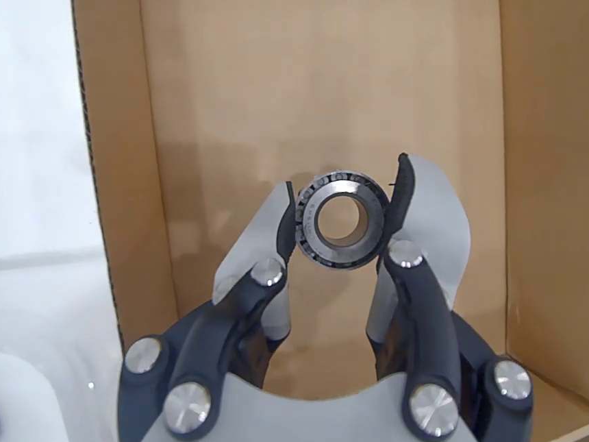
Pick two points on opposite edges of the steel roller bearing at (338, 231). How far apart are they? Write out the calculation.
True span ≈ 3.6 cm
Opposite edges: (334, 268), (346, 170)
Span in the image = sqrt((346 - 334)^2 + (268 - 170)^2) = 99 px
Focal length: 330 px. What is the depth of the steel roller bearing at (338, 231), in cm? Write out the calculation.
Distance = focal length * true span / span in the image = 330 * 3.6 / 99 = 12.0 cm
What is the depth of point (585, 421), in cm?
15.2
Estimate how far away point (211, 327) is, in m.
0.07
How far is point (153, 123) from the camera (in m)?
0.16
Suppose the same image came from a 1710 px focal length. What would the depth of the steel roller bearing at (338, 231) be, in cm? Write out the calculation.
Distance = focal length * true span / span in the image = 1710 * 3.6 / 99 = 62.2 cm
